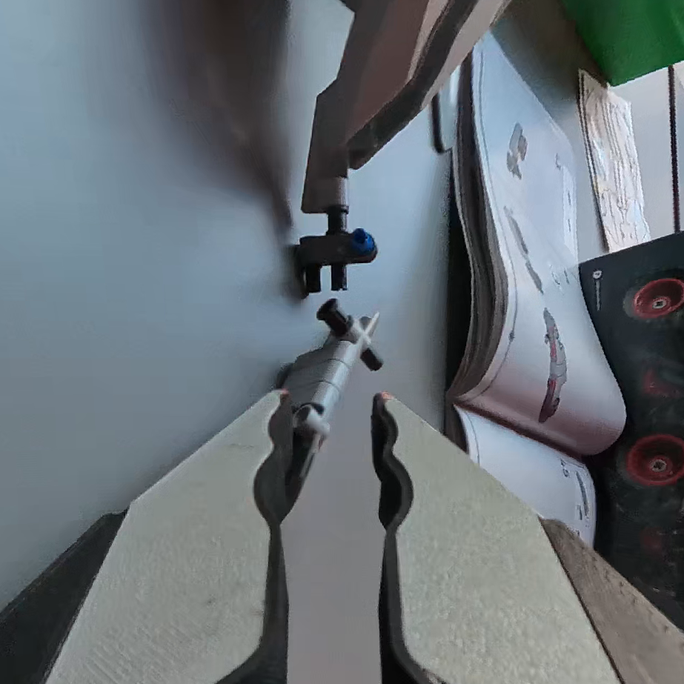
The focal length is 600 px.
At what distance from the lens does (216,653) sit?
66 mm

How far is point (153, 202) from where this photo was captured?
0.158 meters

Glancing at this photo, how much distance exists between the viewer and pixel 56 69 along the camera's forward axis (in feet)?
0.484

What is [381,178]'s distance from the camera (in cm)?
23.6

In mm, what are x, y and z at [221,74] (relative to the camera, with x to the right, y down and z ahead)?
(-35, -72, 186)

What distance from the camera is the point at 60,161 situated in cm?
14.2

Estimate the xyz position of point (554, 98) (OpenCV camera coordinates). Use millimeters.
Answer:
(123, -135, 386)

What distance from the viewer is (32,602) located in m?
0.073

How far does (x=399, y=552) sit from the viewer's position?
8.4cm

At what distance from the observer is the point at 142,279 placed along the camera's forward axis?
0.150m

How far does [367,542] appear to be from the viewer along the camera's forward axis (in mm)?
185
